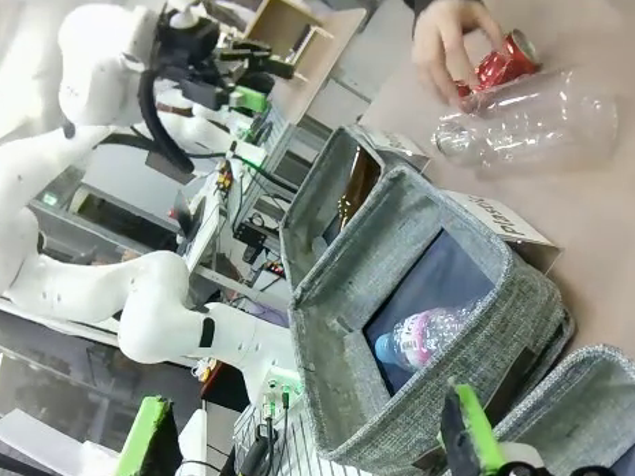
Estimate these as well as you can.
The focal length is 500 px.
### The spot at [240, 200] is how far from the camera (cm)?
241.0 cm

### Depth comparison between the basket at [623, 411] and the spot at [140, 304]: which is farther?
the spot at [140, 304]

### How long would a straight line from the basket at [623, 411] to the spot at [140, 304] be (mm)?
801 mm

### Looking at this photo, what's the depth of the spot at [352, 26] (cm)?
221.2 cm

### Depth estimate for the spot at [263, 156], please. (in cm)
233.7 cm

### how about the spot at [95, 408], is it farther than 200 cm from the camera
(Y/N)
Y

